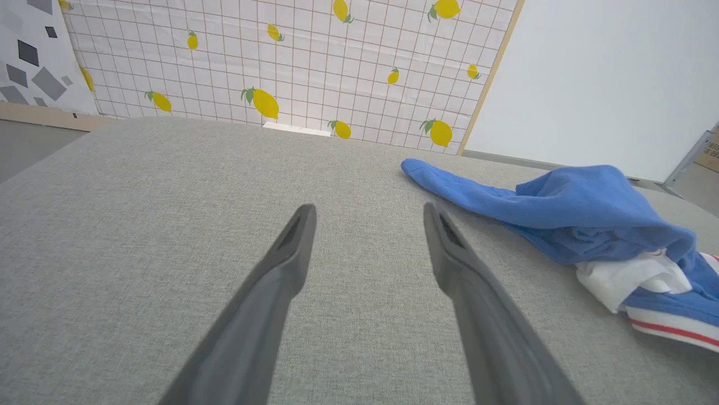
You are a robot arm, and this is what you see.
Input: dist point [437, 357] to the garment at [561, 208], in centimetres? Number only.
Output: 16.0
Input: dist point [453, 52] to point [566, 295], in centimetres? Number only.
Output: 67.6
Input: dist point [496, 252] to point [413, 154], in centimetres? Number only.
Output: 18.8
